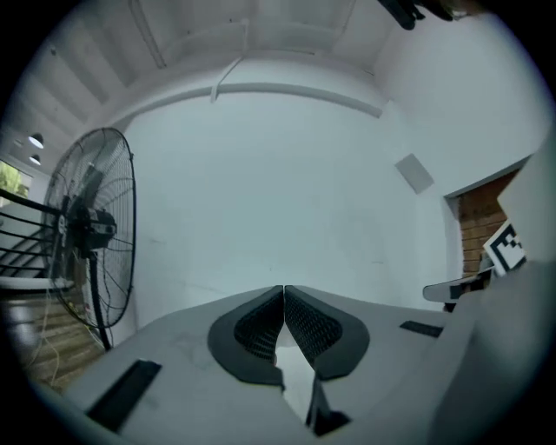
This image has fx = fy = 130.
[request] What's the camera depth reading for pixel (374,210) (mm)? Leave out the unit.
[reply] 536
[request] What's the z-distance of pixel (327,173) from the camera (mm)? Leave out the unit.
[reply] 562
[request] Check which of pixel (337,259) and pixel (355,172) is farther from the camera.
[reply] pixel (355,172)
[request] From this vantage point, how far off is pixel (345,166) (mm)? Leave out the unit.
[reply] 576
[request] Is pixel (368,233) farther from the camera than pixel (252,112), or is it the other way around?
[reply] pixel (252,112)
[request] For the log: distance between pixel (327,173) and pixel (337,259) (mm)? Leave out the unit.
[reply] 380
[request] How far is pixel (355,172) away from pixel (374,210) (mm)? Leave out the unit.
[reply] 208
